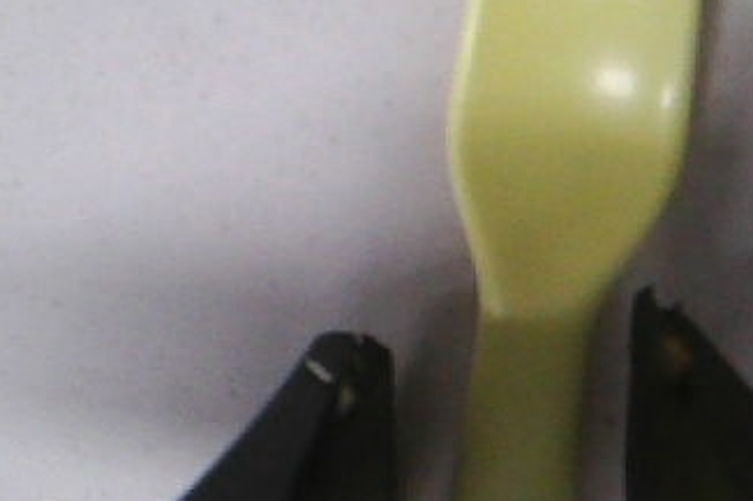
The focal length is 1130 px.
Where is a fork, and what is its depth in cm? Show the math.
Pixel: (569, 109)
Edge pixels: (457, 205), (650, 227)
Span in the image = sqrt((650 - 457)^2 + (227 - 205)^2) = 194 px
Real span: about 2.1 cm
Distance from the camera = focal length * real span / span in the image = 1130 * 2.1 / 194 = 12.2 cm
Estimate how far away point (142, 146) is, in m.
0.135
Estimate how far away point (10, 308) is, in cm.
13.9
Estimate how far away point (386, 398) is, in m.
0.125
